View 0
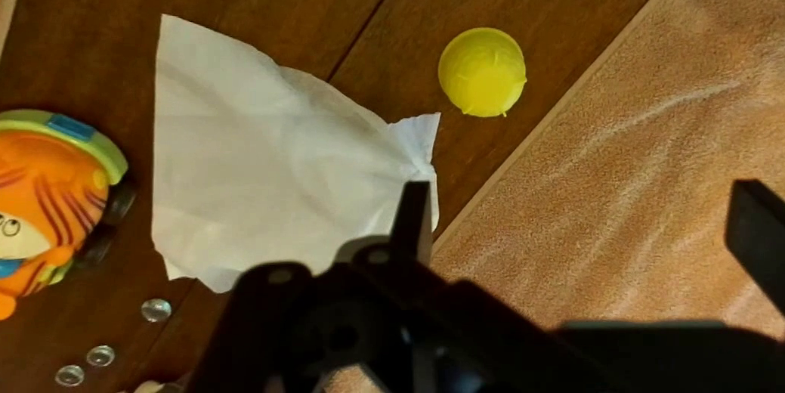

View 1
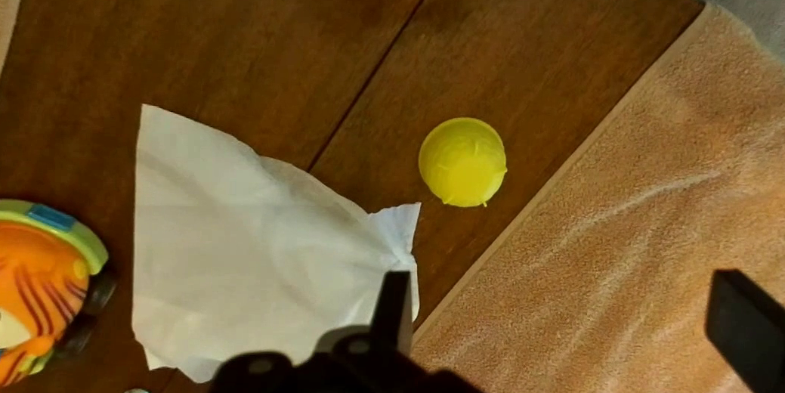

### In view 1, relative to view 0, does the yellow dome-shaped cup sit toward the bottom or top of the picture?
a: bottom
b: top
a

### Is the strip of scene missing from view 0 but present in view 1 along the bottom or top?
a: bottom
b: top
b

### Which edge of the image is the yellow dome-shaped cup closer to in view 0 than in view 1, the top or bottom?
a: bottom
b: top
b

